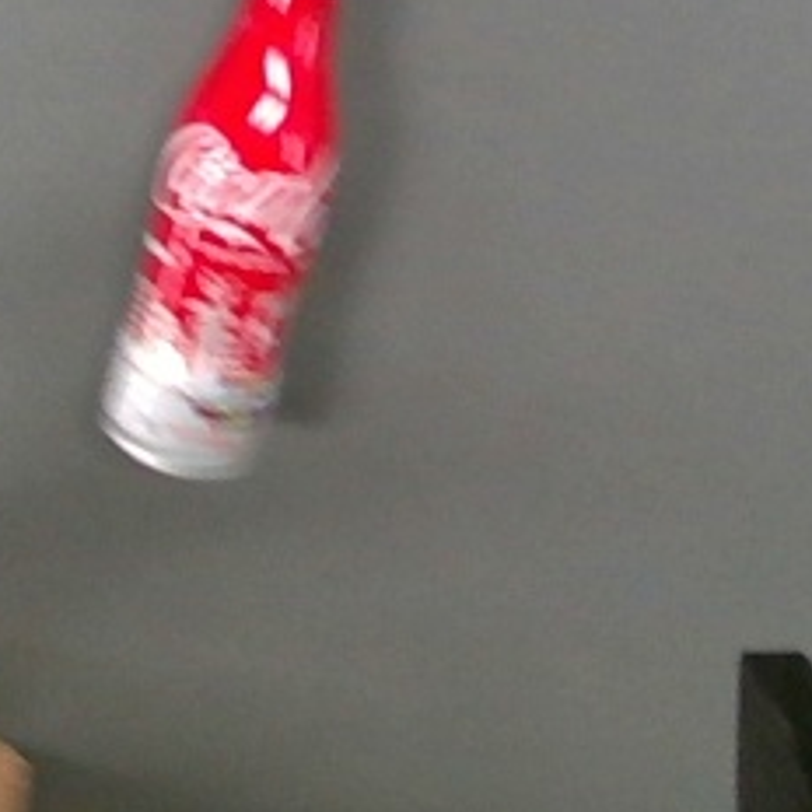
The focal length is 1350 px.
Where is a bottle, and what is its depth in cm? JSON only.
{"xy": [243, 180], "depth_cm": 41.1}
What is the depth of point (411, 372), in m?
0.480
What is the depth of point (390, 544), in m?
0.499
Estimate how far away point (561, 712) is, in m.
0.517
